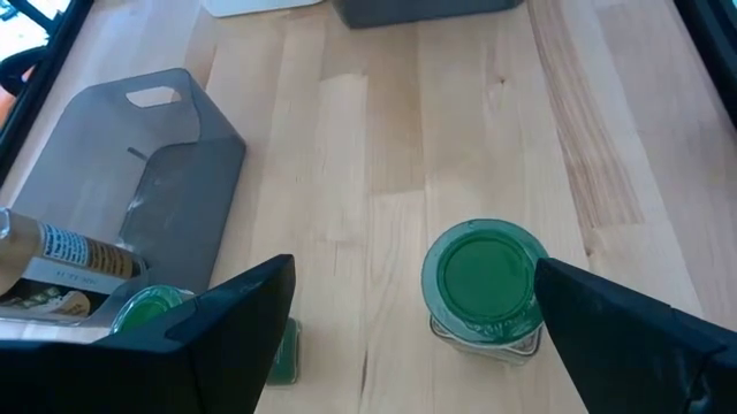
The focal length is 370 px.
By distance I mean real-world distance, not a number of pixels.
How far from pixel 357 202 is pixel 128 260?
192 mm

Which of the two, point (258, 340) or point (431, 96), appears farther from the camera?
point (431, 96)

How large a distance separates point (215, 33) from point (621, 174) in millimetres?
441

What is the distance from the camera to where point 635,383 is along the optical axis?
0.068 meters

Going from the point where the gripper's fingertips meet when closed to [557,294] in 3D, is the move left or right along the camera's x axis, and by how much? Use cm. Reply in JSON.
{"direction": "right", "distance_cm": 3.6}

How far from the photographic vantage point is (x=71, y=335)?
313 mm

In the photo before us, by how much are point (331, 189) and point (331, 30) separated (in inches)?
7.28

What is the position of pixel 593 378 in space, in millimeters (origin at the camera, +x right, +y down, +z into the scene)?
(48, 36, 80)

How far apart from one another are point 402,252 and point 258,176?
0.150 metres

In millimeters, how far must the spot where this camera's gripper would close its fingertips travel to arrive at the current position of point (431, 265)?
29

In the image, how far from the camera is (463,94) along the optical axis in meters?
0.294

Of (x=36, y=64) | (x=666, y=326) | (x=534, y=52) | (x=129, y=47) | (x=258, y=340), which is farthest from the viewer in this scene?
(x=36, y=64)

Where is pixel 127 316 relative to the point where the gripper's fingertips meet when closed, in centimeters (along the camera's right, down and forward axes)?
(-12.1, 2.9, 5.7)

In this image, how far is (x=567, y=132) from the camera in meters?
0.255

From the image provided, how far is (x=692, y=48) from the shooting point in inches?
9.94

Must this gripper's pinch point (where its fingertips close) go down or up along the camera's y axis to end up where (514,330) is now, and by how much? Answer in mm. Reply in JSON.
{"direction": "down", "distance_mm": 19}

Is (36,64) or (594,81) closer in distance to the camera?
(594,81)

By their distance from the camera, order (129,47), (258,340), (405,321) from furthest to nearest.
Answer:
(129,47), (405,321), (258,340)

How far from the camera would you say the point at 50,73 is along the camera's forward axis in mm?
531

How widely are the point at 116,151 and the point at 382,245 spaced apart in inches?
11.01

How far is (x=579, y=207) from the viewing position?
23.1 centimetres

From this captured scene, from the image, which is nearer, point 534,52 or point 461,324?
point 461,324

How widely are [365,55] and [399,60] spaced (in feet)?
0.115

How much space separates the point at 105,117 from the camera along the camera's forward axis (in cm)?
33.4

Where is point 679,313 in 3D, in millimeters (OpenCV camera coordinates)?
(58, 19, 70)

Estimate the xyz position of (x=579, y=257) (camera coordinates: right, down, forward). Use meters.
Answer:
(0.123, 0.027, 0.220)

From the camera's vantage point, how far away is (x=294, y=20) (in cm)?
40.2
